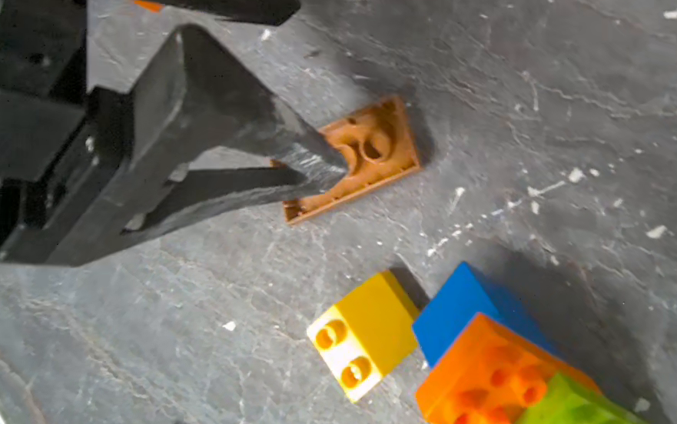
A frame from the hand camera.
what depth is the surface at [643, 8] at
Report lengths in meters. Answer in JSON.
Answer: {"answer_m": 0.183}
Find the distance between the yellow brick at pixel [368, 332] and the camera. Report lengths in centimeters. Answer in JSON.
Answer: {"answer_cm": 20.8}
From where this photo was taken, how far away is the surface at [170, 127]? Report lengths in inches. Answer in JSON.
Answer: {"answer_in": 4.6}
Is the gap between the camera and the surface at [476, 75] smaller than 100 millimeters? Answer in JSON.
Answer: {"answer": false}
